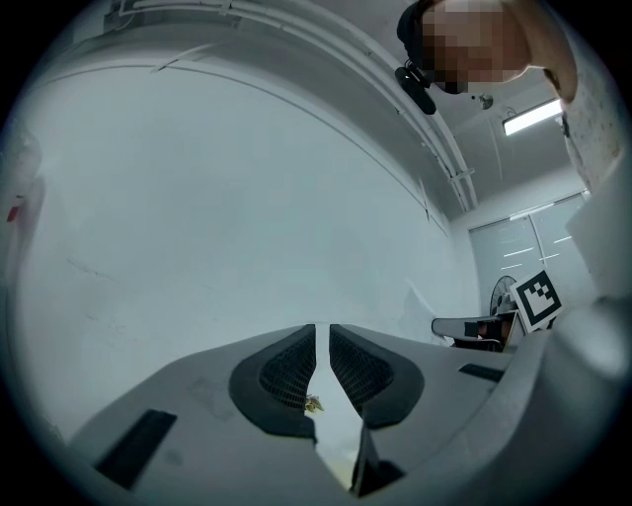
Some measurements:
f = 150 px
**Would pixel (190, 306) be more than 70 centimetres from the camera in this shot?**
No.

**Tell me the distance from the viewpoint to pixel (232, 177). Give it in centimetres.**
41.4 centimetres or so.

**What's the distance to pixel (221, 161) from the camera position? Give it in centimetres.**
Roughly 40.1 centimetres.

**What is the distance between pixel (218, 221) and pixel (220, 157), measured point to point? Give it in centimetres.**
It's about 24.0 centimetres.

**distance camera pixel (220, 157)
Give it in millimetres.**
401 millimetres or so.

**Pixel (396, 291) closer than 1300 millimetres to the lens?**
Yes.

